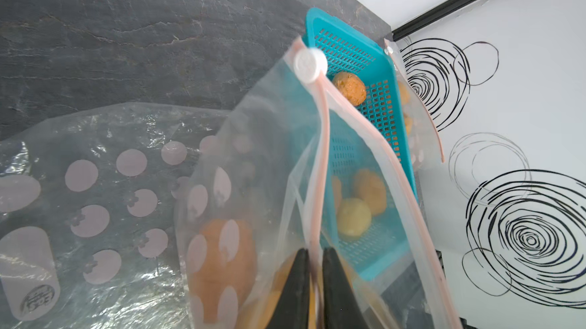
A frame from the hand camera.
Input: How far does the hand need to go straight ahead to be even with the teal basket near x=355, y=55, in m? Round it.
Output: 0.38 metres
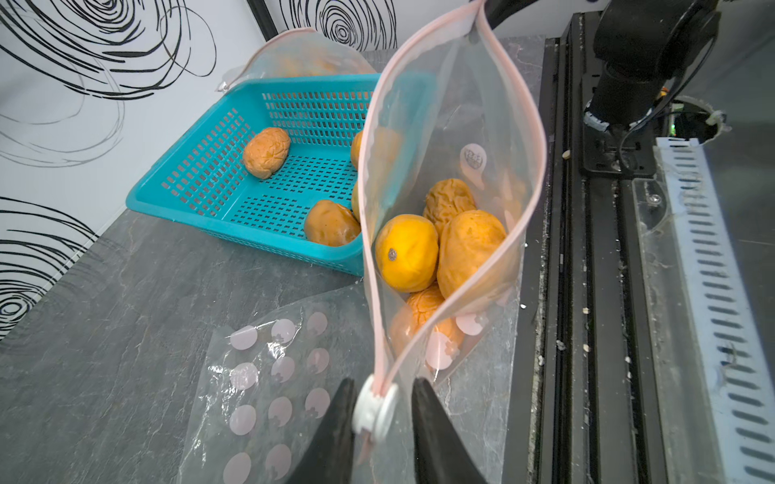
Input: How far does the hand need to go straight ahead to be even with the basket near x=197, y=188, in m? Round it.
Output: 0.33 metres
